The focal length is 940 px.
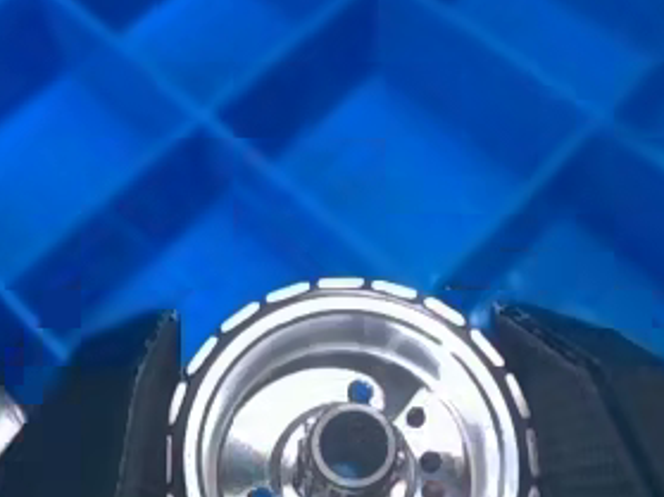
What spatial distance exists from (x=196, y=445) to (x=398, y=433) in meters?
0.02

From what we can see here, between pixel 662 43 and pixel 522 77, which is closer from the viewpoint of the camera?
pixel 522 77

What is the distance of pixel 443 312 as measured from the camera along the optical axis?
0.317 feet

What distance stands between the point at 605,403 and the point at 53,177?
0.16 m

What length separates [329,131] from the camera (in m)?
0.21

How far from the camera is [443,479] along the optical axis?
0.308ft

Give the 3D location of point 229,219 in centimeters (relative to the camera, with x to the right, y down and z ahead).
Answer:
(-2.2, -0.6, 19.9)

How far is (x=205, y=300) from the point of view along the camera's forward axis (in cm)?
19.1

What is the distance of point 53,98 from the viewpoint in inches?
8.62

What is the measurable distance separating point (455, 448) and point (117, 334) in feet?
0.12

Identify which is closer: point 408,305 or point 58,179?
point 408,305

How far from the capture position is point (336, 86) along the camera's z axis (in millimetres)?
214

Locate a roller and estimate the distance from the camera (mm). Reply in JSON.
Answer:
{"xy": [351, 469], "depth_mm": 92}

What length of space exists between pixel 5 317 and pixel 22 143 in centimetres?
5.9

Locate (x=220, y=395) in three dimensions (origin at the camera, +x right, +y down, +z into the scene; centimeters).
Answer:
(-1.2, 1.5, 9.6)

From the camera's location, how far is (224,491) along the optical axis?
0.09m

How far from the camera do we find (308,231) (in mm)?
179

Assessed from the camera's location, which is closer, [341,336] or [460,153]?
[341,336]
